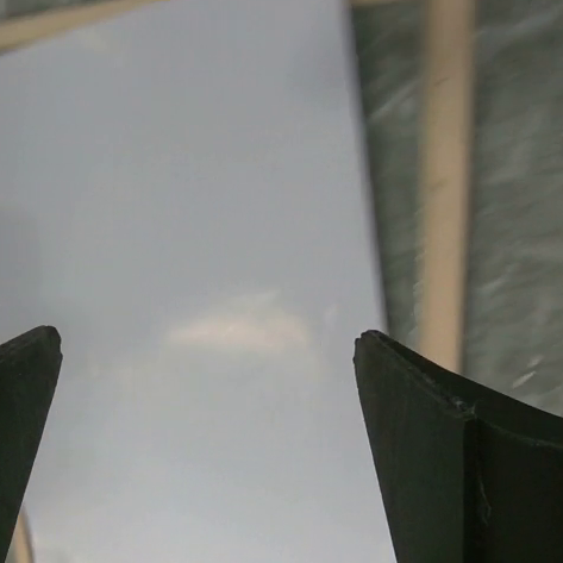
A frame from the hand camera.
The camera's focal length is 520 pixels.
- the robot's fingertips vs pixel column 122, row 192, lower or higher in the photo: Lower
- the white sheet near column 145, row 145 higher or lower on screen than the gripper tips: Higher
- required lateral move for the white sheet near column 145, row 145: Left
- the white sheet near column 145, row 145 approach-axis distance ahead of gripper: 19.0 cm
